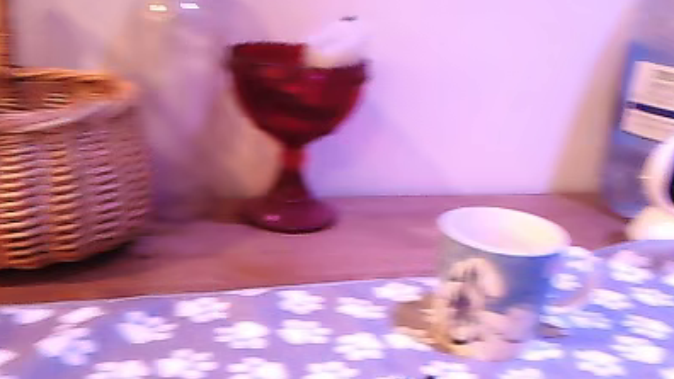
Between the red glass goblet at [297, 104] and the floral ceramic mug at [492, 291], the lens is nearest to the floral ceramic mug.
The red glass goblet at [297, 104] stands 14.5 cm high.
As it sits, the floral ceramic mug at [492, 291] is 7.7 cm tall.
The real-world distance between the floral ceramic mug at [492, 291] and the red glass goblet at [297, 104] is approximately 25.3 cm.
